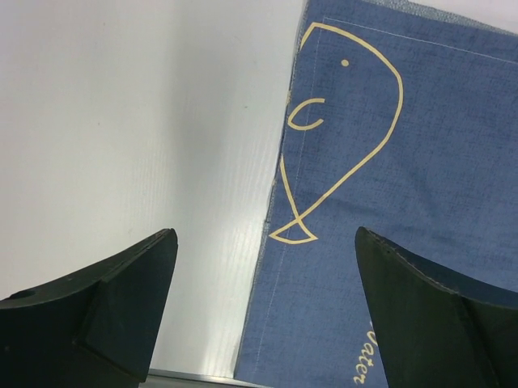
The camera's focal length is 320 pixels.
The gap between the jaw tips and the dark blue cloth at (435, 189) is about 24 cm.
